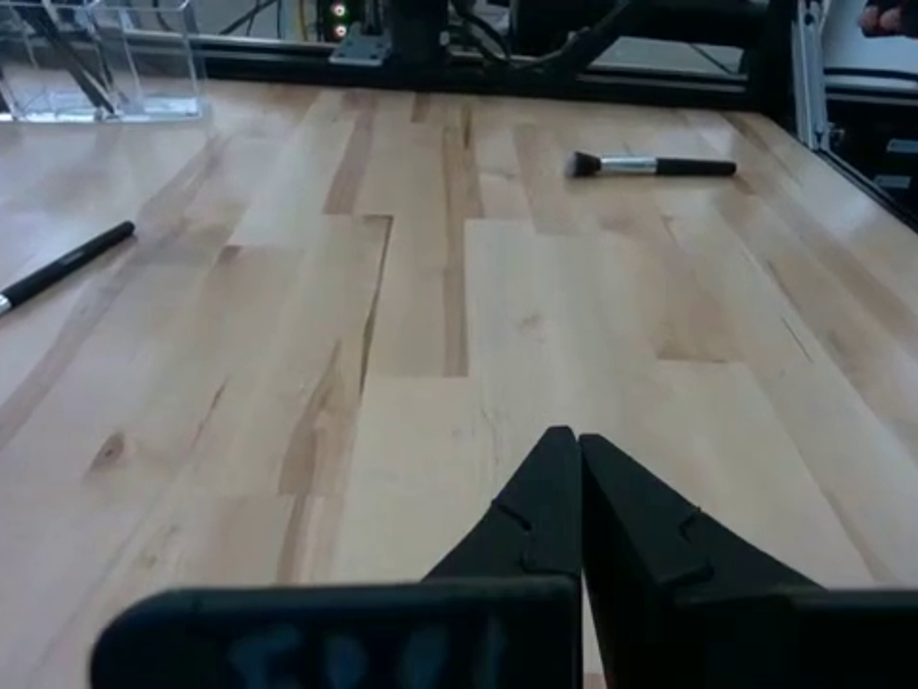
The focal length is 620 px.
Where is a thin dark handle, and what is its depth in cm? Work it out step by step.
Position in the image: (94, 247)
Edges: (8, 299), (133, 224)
Size in pixels = √((133 − 8)² + (299 − 224)²) = 146 px
True size ≈ 7.5 cm
Distance from the camera = focal length × true size ÷ size in pixels = 620 × 7.5 ÷ 146 = 31.8 cm
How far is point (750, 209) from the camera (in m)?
0.437
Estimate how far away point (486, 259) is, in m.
0.345
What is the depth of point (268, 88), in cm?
56.0
